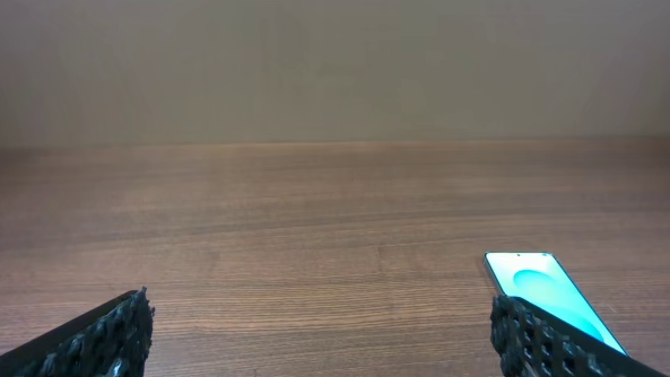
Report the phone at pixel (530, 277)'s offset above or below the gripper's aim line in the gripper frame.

The up/down offset of the phone at pixel (530, 277) from the tool axis, in the gripper's frame, is 15.4 centimeters down.

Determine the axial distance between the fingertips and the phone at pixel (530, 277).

Something like 19.3 centimeters.

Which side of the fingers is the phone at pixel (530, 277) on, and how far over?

For the phone at pixel (530, 277): 18.6 centimeters to the right.

